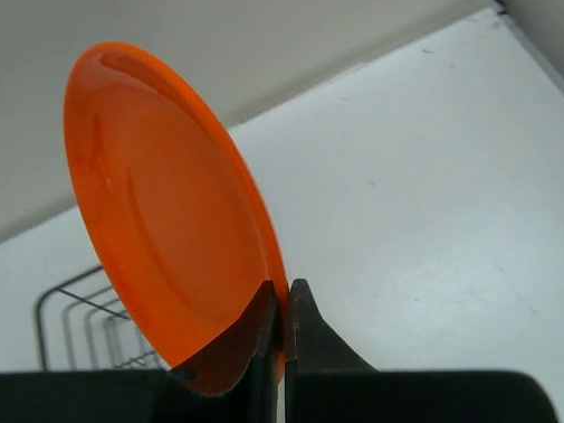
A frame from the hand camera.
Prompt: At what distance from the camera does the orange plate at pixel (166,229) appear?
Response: 20.2 centimetres

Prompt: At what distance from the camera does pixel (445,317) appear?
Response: 47.3 centimetres

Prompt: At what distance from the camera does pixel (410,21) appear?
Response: 60.8 centimetres

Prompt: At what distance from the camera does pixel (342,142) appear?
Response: 59.1 centimetres

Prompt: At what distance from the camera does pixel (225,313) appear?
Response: 19.2 centimetres

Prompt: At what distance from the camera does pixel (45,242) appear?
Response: 63.8 centimetres

